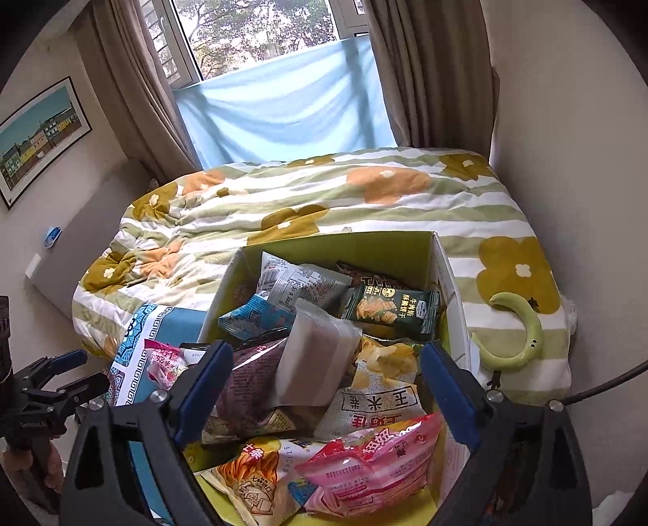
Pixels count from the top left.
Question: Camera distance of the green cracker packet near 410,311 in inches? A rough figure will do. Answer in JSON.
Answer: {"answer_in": 9}

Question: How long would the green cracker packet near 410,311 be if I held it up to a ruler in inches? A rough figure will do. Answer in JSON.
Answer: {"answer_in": 4}

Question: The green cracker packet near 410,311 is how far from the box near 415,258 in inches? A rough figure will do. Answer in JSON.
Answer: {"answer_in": 3}

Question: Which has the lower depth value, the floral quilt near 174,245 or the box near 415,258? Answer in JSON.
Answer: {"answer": "box"}

